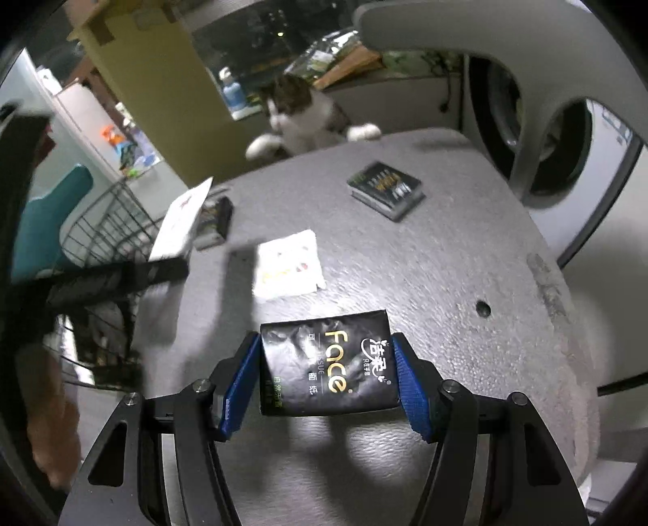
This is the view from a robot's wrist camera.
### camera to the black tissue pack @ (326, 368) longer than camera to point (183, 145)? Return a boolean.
false

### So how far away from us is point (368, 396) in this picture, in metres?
0.094 metres

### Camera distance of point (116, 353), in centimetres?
20.3 centimetres

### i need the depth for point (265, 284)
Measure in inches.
9.1 inches

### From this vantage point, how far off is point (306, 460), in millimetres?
148 millimetres

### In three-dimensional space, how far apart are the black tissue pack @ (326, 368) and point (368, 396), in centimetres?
2.2 centimetres

